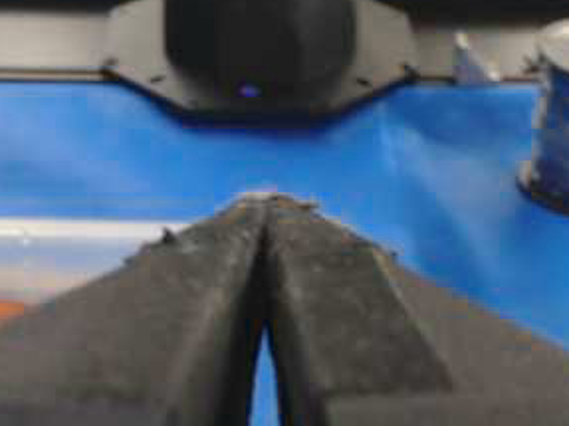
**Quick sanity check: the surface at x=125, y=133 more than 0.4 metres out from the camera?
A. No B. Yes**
B. Yes

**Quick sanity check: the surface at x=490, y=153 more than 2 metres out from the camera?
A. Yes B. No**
B. No

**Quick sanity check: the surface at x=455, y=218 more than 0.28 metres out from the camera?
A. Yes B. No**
A. Yes

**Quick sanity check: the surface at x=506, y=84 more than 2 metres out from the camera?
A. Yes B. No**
B. No

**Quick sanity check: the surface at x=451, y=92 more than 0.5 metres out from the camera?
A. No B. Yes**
B. Yes

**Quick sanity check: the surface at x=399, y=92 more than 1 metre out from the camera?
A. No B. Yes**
A. No

